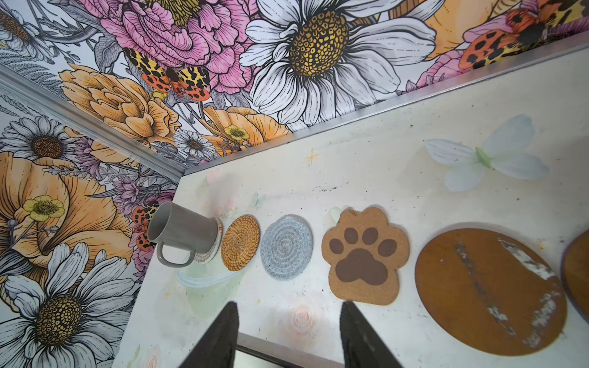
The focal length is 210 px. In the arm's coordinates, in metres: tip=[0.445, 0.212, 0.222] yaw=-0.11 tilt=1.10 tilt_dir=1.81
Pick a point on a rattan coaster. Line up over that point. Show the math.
Rattan coaster: pixel (240, 243)
Where the gripper would land: (385, 317)
Gap right in the image: about -0.254 m
Gap up in the image: about 0.130 m
Image right, in the arm's axes = (cos(yaw), sin(yaw)) = (cos(-0.11), sin(-0.11)) = (0.994, -0.110)
Image up, in the arm's axes = (-sin(yaw), cos(yaw)) = (0.110, 0.994)
Move = gap right * image right + gap up * image up = -0.254 * (0.994, -0.110) + 0.130 * (0.110, 0.994) = (-0.238, 0.157) m
New position = tip + move = (0.445, 0.212) + (-0.238, 0.157) = (0.207, 0.369) m
Distance to move = sqrt((-0.238)^2 + 0.157^2) = 0.285 m
Already lined up (within 0.02 m)? 0.285 >= 0.02, so no
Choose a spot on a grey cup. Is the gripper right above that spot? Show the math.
Grey cup: pixel (181, 229)
Where the gripper would land: (385, 317)
Gap right in the image: about -0.330 m
Gap up in the image: about 0.148 m
Image right, in the arm's axes = (cos(yaw), sin(yaw)) = (cos(-0.11), sin(-0.11)) = (0.994, -0.110)
Image up, in the arm's axes = (-sin(yaw), cos(yaw)) = (0.110, 0.994)
Move = gap right * image right + gap up * image up = -0.330 * (0.994, -0.110) + 0.148 * (0.110, 0.994) = (-0.312, 0.183) m
New position = tip + move = (0.445, 0.212) + (-0.312, 0.183) = (0.133, 0.395) m
Distance to move = sqrt((-0.312)^2 + 0.183^2) = 0.362 m
Lined up (within 0.02 m)? 0.362 >= 0.02, so no
